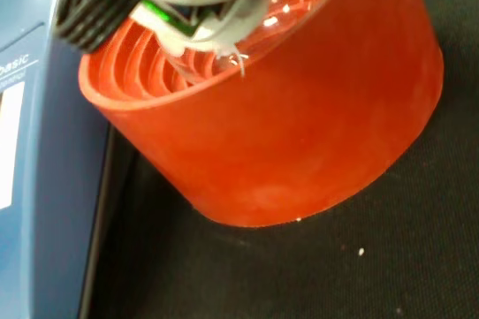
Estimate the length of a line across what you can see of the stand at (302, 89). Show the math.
True size ≈ 8.8 cm
Opposite edges: (134, 145), (439, 45)
Size in the image = √((439 - 134)² + (145 - 45)²) = 321 px
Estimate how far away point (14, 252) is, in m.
0.137
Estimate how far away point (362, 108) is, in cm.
12.8
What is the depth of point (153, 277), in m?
0.156
